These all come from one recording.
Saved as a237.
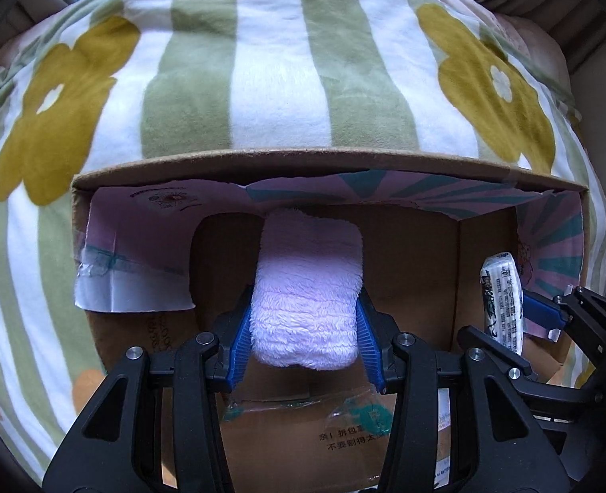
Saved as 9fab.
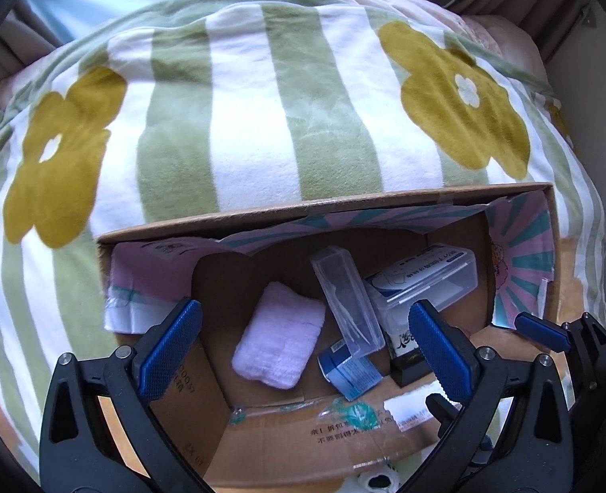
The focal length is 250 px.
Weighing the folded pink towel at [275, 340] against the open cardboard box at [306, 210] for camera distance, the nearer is the open cardboard box.
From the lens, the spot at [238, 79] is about 21.6 centimeters away.
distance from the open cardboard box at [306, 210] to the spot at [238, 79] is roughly 21.2 centimeters
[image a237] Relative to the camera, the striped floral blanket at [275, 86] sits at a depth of 15.2 centimeters.
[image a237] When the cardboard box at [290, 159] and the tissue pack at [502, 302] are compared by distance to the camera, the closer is the cardboard box.
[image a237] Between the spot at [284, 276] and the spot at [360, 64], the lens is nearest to the spot at [284, 276].
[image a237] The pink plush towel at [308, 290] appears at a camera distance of 10.1 centimeters.
